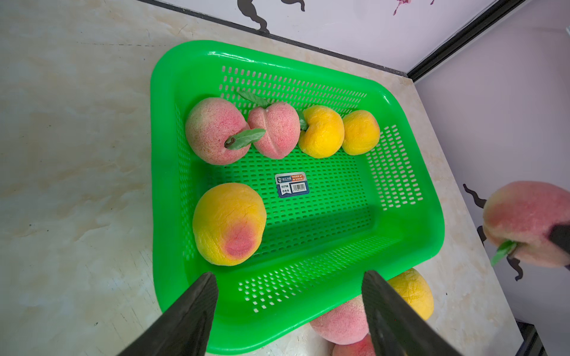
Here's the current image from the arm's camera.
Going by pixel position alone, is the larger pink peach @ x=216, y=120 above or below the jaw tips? Above.
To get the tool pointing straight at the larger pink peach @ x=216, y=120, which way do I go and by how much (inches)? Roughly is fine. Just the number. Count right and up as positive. (-3, 2)
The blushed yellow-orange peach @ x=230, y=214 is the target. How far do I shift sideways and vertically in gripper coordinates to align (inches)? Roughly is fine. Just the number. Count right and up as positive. (-2, -1)
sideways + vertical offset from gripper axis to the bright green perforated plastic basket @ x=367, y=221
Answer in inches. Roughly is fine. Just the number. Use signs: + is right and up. (6, -6)
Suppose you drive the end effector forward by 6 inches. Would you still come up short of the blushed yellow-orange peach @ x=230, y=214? No.
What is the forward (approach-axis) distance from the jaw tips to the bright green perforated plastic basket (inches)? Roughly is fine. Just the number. 9
